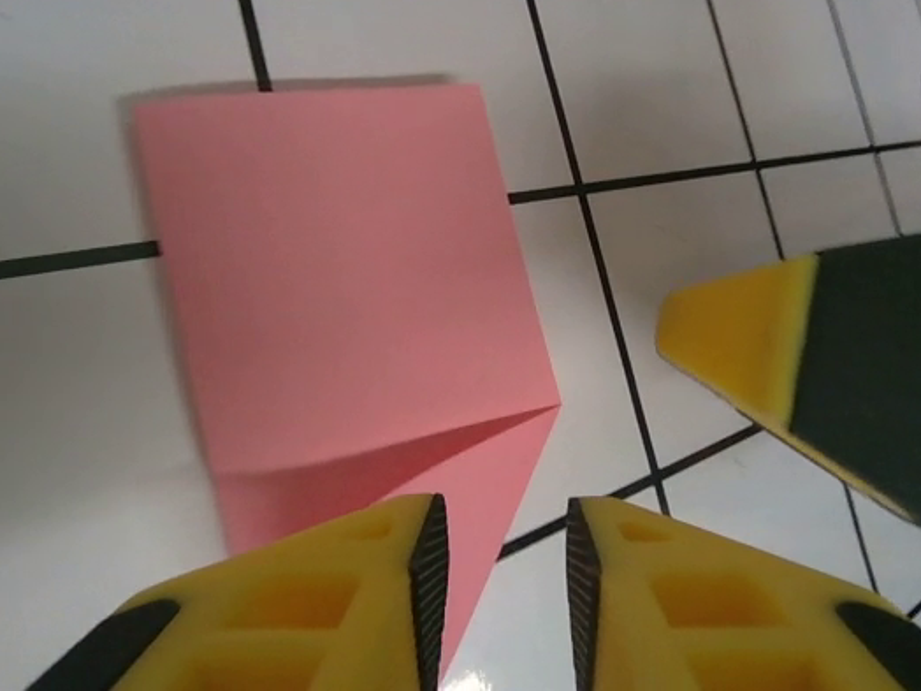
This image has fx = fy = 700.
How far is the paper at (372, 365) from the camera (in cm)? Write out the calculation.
Physical span ≈ 10.2 cm
Opposite edges: (191, 410), (540, 325)
Apparent span = √((540 − 191)² + (410 − 325)²) = 359 px
Depth = focal length × physical span ÷ apparent span = 700 × 10.2 ÷ 359 = 19.9 cm
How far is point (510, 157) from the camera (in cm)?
22.5
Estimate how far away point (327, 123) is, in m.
0.193
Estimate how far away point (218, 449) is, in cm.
16.3
